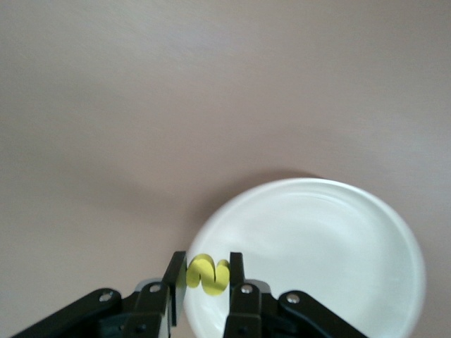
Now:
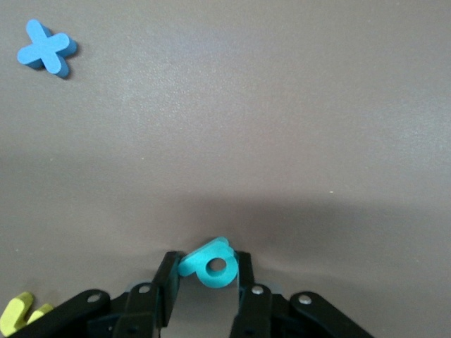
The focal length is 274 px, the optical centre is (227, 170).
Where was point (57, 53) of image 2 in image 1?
out of view
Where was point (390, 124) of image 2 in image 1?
[71, 20]
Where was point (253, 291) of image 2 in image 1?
on the gripper
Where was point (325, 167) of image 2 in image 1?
[21, 36]
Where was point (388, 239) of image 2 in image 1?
[56, 99]
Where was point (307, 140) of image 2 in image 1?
[11, 12]
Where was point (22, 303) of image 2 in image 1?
out of view
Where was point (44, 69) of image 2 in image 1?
out of view
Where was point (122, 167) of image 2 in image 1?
out of view
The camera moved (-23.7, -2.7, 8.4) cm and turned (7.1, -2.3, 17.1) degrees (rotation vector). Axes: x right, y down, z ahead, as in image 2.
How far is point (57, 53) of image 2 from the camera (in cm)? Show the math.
In image 1: out of view, so can't triangulate
Depth by eye ≈ 14.9 cm
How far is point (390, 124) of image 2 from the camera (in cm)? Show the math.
In image 1: (71, 20)
Lens distortion: small
With the camera's turn undone = (71, 20) rotated by (-7.1, 2.3, -17.1) degrees = (62, 110)
Shift in x = 62 - 390 = -328 px
Pixels from centre = 62 - 227 = -165 px
Depth = (focal length · move right - pixels from centre · move ahead) / shift = (274 · (-23.7) - (-165) · 8.4) / (-328) = (-6493.8 - (-1386)) / (-328) = -5107.8 / (-328) = 15.6 cm
